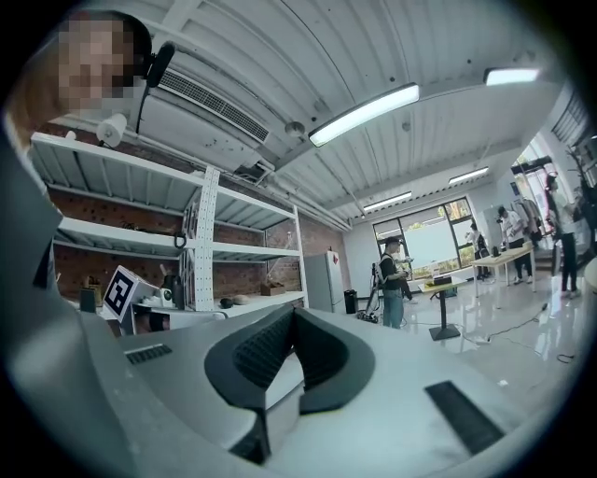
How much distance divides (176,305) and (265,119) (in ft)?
6.20

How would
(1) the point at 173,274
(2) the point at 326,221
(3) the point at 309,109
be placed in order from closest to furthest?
(1) the point at 173,274, (3) the point at 309,109, (2) the point at 326,221

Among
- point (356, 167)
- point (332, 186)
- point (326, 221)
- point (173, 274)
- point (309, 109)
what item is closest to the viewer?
point (173, 274)

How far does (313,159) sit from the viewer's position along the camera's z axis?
2.03 metres

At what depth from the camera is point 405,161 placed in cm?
208.0

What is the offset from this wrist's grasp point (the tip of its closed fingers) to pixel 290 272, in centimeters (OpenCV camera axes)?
(-8.1, 50.8, 220.3)

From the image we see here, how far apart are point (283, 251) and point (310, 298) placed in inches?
53.40

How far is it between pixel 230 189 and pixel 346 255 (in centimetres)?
433.4

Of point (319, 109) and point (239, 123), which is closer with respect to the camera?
point (239, 123)

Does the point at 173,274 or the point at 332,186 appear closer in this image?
the point at 173,274

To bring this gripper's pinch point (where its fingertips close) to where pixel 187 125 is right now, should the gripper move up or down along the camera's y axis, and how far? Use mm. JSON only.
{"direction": "up", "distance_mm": 1094}

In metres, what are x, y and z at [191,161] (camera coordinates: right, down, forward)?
(-1.136, -0.846, 1.216)

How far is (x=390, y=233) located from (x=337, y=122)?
4385mm

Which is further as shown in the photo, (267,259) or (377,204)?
(377,204)

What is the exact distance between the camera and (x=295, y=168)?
2181 mm

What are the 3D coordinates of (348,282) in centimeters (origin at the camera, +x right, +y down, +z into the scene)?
(176.8, 147.8, 446.2)

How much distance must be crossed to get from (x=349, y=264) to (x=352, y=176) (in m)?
3.19

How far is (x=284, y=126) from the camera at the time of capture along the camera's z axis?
1.44m

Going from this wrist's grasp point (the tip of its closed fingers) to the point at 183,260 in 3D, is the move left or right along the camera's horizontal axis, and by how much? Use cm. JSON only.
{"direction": "left", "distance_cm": 96.3}

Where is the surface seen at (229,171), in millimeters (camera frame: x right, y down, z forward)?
(-829, -846, 1581)

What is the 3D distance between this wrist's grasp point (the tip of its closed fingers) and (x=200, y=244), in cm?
80.8

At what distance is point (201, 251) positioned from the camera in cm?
70.7

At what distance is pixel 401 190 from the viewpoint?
3.14 metres

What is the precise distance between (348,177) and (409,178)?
1365 mm

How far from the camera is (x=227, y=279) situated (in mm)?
1414

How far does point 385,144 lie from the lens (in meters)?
1.73

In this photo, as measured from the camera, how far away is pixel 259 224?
1.71 meters
